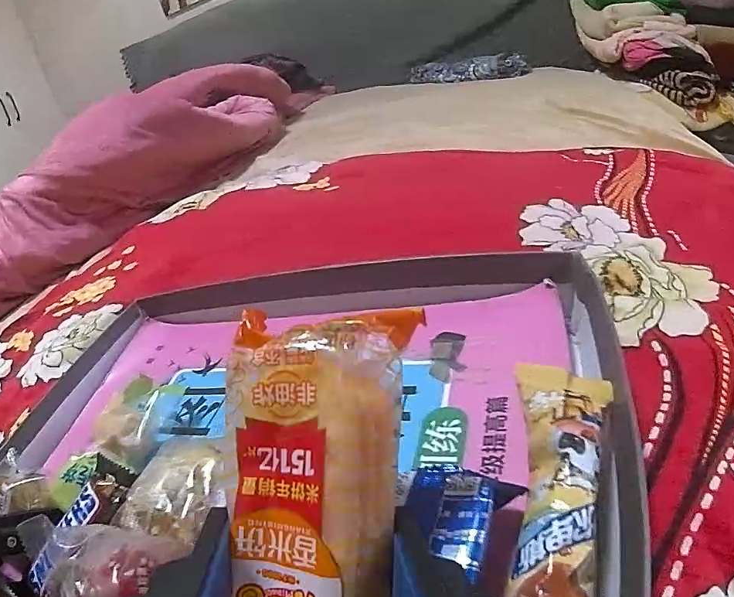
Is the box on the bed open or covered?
The box is open at the top.
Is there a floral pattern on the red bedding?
Yes, the red bedding has a floral pattern.
Is the point at <378, 469> less than 170 mm from the camera?
yes
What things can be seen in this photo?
Wrapped snacks, a shallow box, a pink book or sheet, a bed with red bedding, a pink cover, and piled fabrics.
How far into the scene is the yellow snack bag at <558, 500>, counting from the camera? I need it in millimeters.
117 mm
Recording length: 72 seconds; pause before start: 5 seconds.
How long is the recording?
The recording is 72 seconds long.
Checking: how far is the box at <604, 338> from the tall orange rice-cracker packet at <310, 500>? I need it in millimeters.
147 mm
